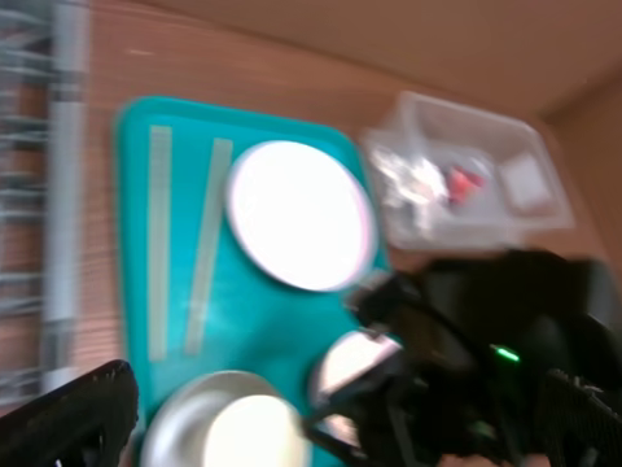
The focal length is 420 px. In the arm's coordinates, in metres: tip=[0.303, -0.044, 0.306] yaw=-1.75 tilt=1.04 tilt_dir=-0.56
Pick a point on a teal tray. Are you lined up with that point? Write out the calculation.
Teal tray: pixel (274, 324)
Going straight down, the gripper lands at: (122, 428)
Offset right in the picture ≈ 0.124 m
Offset up in the picture ≈ 0.103 m
Picture right, in the arm's axes = (cos(yaw), sin(yaw)) = (cos(-1.75), sin(-1.75)) = (-0.178, -0.984)
Picture up, in the arm's axes = (-sin(yaw), cos(yaw)) = (0.984, -0.178)
Move = offset right × picture right + offset up × picture up = 0.124 × (-0.178, -0.984) + 0.103 × (0.984, -0.178) = (0.079, -0.140) m
Goal = tip + move = (0.303, -0.044) + (0.079, -0.140) = (0.382, -0.184) m
Length of the move = √(0.079² + (-0.140)²) = 0.161 m
Lined up (within 0.02 m)? 0.161 ≥ 0.02, so no
